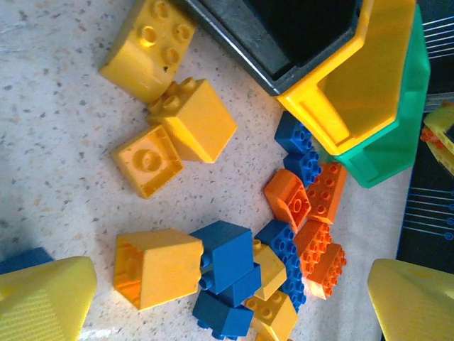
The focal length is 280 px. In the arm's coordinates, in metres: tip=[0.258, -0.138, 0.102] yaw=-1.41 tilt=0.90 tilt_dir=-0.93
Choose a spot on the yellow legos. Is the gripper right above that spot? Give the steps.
Yellow legos: at (192, 117)
Where the gripper would land: (110, 220)
Offset right in the image ≈ 0.033 m
Offset up in the image ≈ 0.056 m
Image right, in the arm's axes = (cos(yaw), sin(yaw)) = (cos(-1.41), sin(-1.41)) = (0.160, -0.987)
Image up, in the arm's axes = (-sin(yaw), cos(yaw)) = (0.987, 0.160)
Move = offset right * image right + offset up * image up = 0.033 * (0.160, -0.987) + 0.056 * (0.987, 0.160) = (0.061, -0.024) m
Goal = tip + move = (0.258, -0.138) + (0.061, -0.024) = (0.319, -0.162) m
Distance to move = sqrt(0.061^2 + (-0.024)^2) = 0.066 m
Lined up (within 0.02 m)? 0.066 >= 0.02, so no
